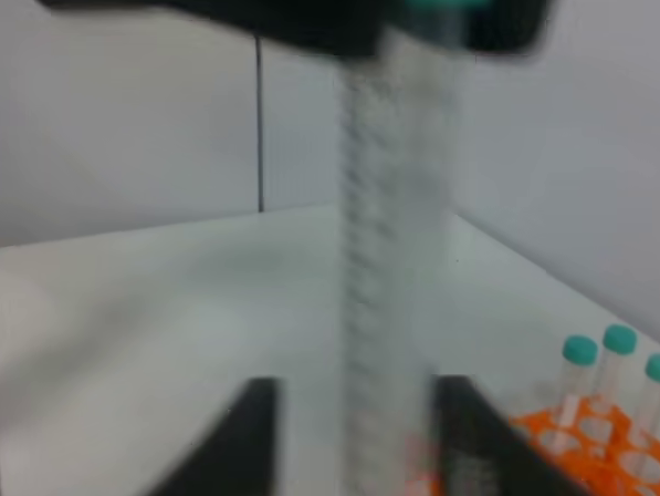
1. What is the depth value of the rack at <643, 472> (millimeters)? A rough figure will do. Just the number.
440
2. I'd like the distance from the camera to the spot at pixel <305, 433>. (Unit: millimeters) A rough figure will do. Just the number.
521
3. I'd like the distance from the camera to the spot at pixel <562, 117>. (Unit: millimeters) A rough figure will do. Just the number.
781
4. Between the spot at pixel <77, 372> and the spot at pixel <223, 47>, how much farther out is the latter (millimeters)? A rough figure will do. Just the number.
219
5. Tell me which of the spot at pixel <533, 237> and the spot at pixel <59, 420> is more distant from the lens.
spot at pixel <533, 237>
